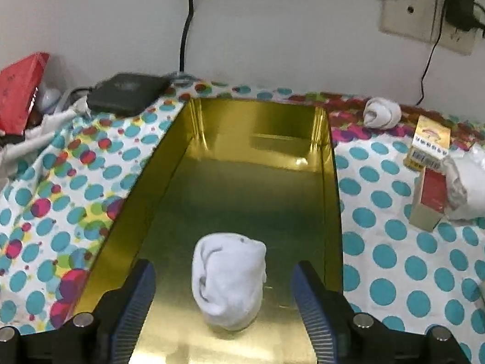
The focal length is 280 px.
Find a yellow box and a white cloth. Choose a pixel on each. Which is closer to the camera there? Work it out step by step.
Yellow box: at (430, 146), depth ≈ 25.7 cm
White cloth: at (228, 264), depth ≈ 16.4 cm
Comparison: 16.4 < 25.7
Closer: white cloth
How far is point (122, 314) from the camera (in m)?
0.078
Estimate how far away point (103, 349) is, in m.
0.064
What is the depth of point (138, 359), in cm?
16.7
